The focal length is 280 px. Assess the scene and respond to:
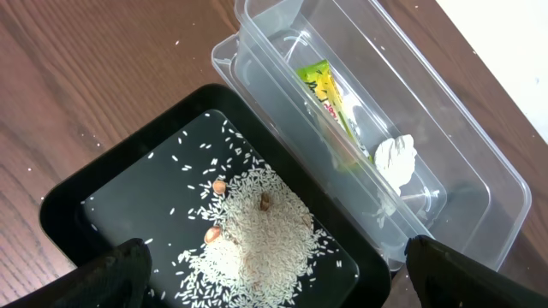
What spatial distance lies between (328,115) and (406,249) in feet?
0.560

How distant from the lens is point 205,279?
26.2cm

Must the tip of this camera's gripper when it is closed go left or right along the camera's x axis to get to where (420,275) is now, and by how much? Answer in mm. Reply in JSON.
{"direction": "right", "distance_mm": 47}

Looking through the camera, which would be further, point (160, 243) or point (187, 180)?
point (187, 180)

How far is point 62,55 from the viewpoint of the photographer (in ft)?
0.894

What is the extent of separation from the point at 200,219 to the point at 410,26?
1.479 ft

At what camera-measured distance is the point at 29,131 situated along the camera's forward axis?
24.9 cm

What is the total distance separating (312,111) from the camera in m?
0.239

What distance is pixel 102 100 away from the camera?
27.4 centimetres

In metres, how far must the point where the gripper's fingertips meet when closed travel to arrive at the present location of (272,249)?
0.202

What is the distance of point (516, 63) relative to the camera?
45.8cm

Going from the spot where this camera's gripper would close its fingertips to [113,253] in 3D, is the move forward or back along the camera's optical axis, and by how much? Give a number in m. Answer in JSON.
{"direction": "back", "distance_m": 0.017}

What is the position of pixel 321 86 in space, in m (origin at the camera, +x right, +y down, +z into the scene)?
(0.054, -0.085, 0.338)

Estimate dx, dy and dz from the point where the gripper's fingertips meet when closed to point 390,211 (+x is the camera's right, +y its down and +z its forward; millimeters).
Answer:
(104, 16, 157)

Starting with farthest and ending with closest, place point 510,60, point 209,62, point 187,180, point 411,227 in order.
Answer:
point 510,60, point 209,62, point 187,180, point 411,227

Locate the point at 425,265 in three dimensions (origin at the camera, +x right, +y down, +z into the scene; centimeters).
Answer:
(4.6, 3.3, 8.5)

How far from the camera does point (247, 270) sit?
275mm

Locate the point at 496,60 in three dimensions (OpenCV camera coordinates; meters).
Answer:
(0.382, -0.169, 0.479)

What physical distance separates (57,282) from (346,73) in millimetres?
368

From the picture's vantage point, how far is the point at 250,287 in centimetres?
27.2

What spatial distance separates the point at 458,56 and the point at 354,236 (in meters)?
0.394

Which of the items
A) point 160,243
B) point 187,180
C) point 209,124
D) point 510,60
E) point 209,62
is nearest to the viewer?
point 160,243

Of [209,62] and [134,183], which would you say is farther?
[209,62]

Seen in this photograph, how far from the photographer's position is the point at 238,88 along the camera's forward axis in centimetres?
32.2

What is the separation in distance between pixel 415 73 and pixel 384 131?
0.300 feet

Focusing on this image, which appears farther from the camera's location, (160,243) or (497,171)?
(497,171)

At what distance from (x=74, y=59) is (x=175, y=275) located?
9.26 inches
